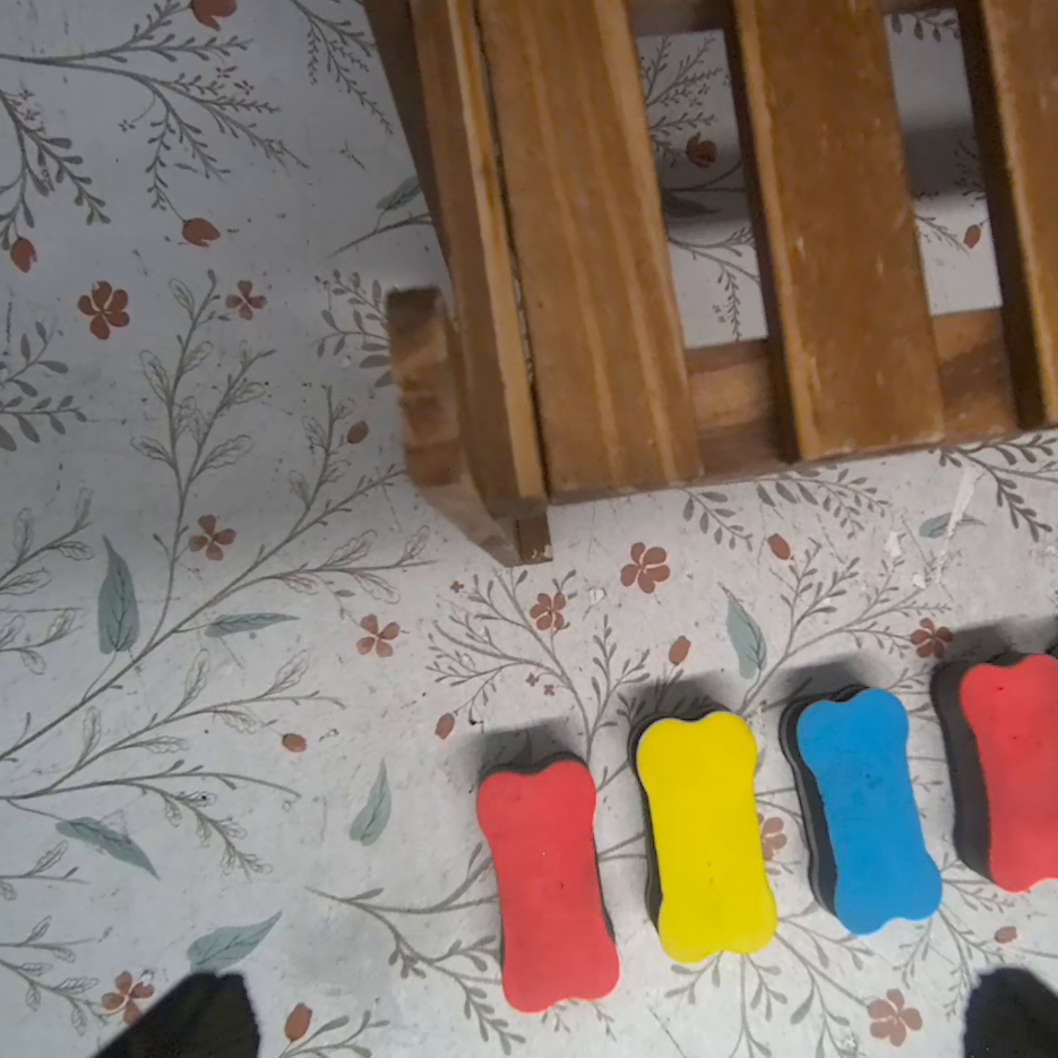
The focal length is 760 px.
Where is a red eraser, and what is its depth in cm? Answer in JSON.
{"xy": [533, 808], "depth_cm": 23.5}
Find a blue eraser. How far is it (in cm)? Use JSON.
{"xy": [872, 874], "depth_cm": 24.2}
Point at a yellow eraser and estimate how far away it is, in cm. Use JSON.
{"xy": [691, 756], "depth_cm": 24.0}
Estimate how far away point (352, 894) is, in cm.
24.9
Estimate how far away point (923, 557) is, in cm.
26.8
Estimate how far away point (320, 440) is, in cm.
25.5
